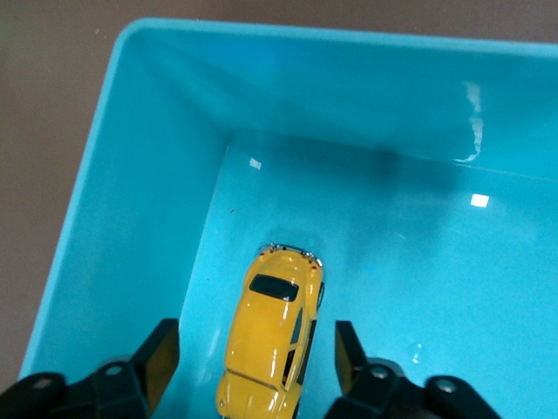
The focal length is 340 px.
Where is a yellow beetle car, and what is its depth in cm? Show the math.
Pixel: (274, 322)
Edges: (232, 326), (311, 343)
Size in pixels = √((311 - 232)² + (343 - 326)²) = 81 px
Physical size ≈ 4.6 cm
Depth = focal length × physical size / size in pixels = 340 × 4.6 / 81 = 19.3 cm
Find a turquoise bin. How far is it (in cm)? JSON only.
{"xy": [396, 156], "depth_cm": 20.1}
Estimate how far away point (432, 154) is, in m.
0.189
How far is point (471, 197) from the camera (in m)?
0.186
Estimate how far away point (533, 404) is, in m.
0.167
